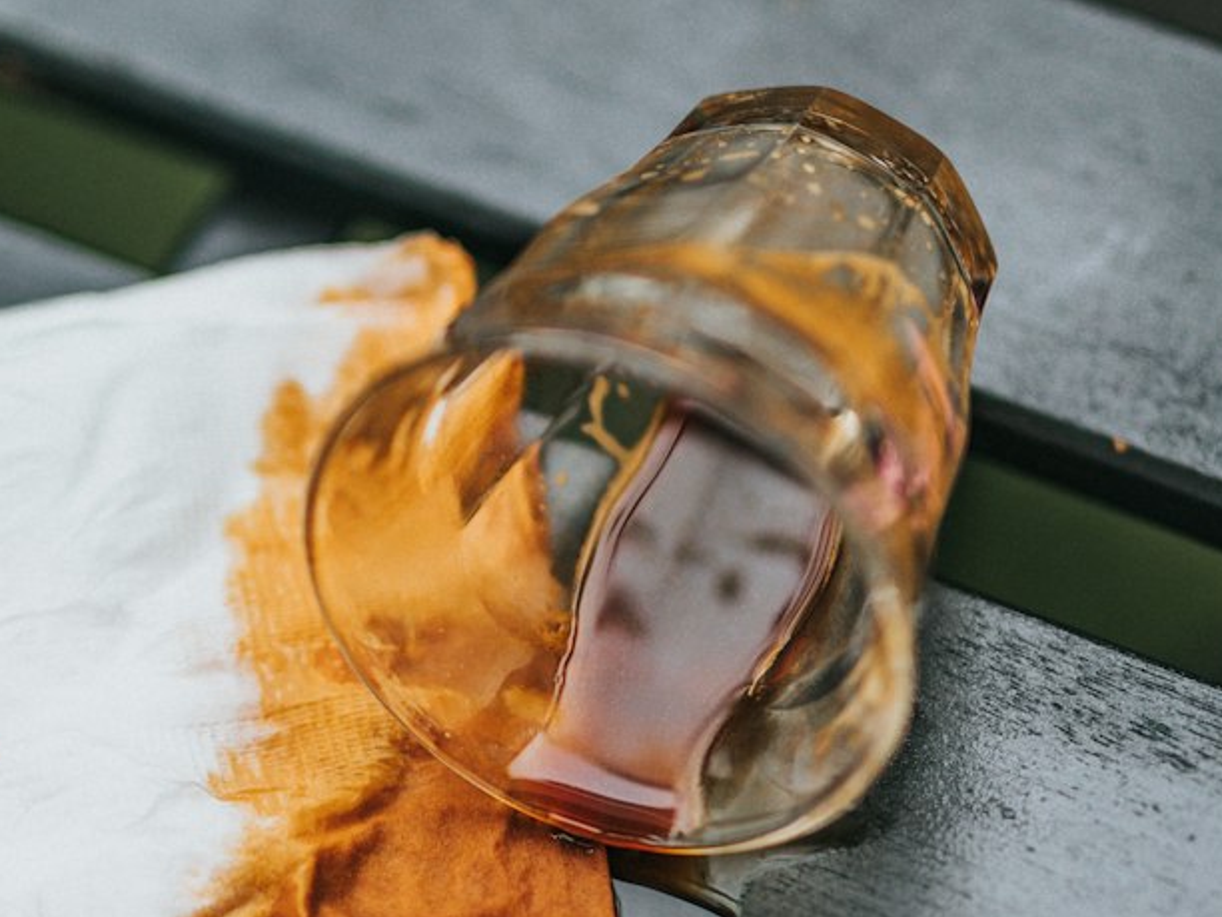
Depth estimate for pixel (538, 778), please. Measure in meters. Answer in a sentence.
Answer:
From where the picture was taken, pixel (538, 778) is about 0.318 m away.
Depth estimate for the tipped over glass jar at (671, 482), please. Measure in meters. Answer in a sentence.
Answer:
From where the picture was taken, the tipped over glass jar at (671, 482) is about 0.320 m away.
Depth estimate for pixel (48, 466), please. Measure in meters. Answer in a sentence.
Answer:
From where the picture was taken, pixel (48, 466) is about 0.336 m away.
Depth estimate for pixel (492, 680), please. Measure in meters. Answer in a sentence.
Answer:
From where the picture was taken, pixel (492, 680) is about 0.326 m away.
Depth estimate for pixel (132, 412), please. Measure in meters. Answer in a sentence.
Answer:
From where the picture was taken, pixel (132, 412) is about 0.338 m away.
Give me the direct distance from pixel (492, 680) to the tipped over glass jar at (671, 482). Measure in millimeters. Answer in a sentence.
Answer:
The Euclidean distance from pixel (492, 680) to the tipped over glass jar at (671, 482) measures 29 mm.
